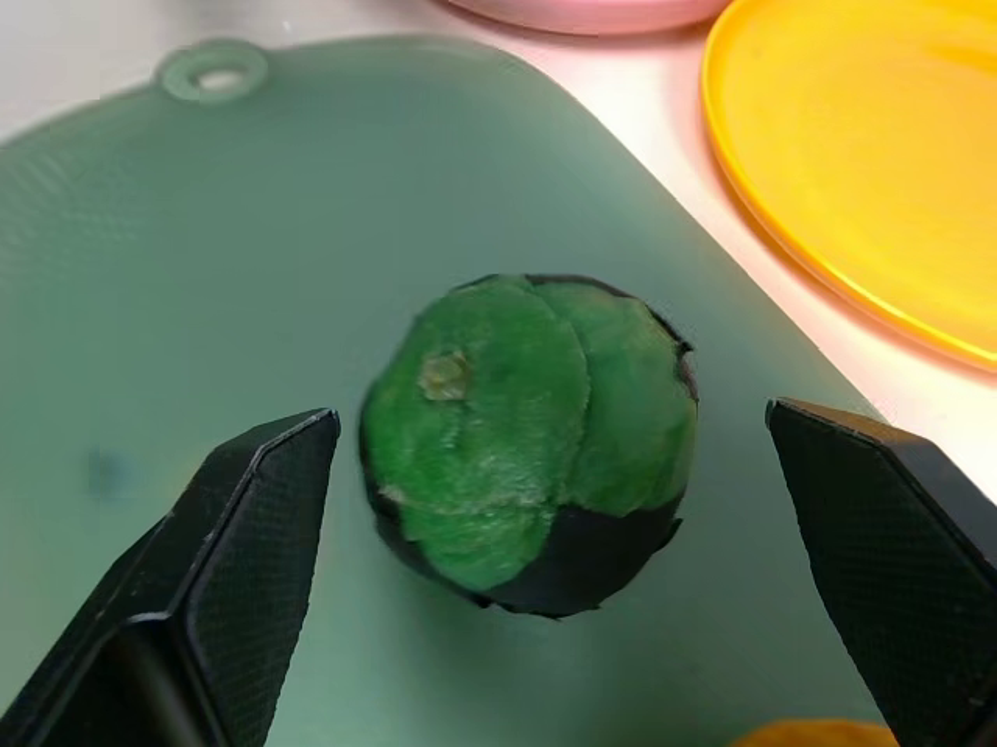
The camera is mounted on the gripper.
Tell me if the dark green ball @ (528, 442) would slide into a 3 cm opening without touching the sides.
No
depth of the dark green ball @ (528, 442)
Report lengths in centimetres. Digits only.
9.4
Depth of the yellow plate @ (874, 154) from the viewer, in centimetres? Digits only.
21.0
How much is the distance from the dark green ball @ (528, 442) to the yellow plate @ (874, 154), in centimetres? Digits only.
19.3
